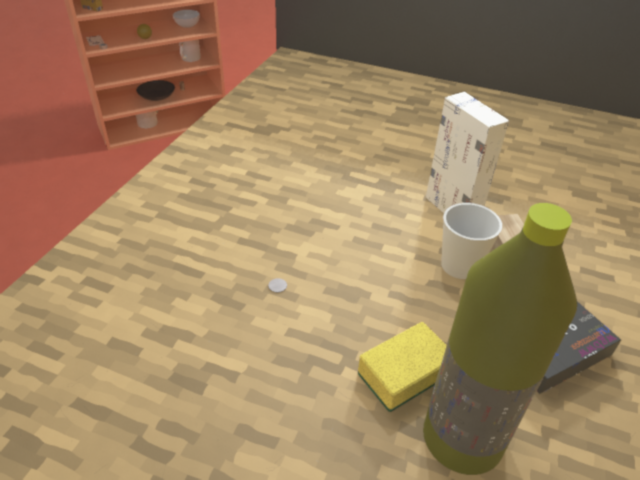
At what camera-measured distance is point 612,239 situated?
862mm

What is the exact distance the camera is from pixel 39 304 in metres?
0.73

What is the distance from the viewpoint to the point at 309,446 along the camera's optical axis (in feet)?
1.96

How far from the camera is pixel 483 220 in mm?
782

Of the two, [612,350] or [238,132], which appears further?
[238,132]

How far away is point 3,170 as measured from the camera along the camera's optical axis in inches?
87.59

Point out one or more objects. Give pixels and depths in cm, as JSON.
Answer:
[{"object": "sponge", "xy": [402, 366], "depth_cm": 63.3}, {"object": "box", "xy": [465, 152], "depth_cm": 80.5}]

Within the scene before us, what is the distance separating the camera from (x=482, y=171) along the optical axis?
31.53 inches

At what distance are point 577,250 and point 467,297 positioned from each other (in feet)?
1.54

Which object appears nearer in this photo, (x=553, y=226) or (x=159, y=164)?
(x=553, y=226)

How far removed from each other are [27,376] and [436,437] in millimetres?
467

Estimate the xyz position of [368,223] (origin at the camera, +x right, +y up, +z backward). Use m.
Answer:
(0.075, 0.026, -0.873)

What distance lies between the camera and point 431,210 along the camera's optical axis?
0.90m

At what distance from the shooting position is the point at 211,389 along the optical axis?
0.65 m

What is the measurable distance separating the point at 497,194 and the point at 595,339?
0.33m

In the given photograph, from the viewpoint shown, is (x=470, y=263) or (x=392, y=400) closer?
(x=392, y=400)

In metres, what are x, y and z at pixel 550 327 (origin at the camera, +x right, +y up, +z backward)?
(0.174, -0.066, -0.424)

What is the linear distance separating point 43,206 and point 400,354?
1821mm
